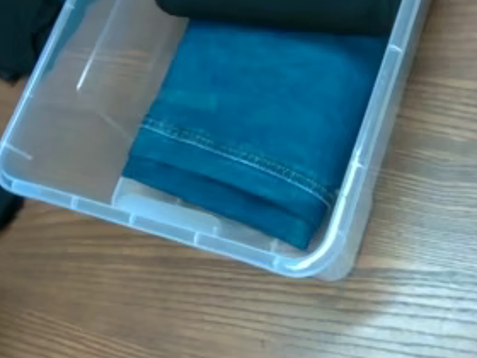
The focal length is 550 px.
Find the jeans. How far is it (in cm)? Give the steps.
Location: (242, 147)
Opposite edges: (217, 212), (292, 33)
Size in pixels = √((292 − 217)² + (212 − 33)²) = 194 px
Real size ≈ 15.8 cm
Depth = focal length × real size / size in pixels = 550 × 15.8 / 194 = 44.8 cm
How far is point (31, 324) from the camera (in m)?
0.525
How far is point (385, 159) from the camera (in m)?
0.467
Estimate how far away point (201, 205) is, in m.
0.453
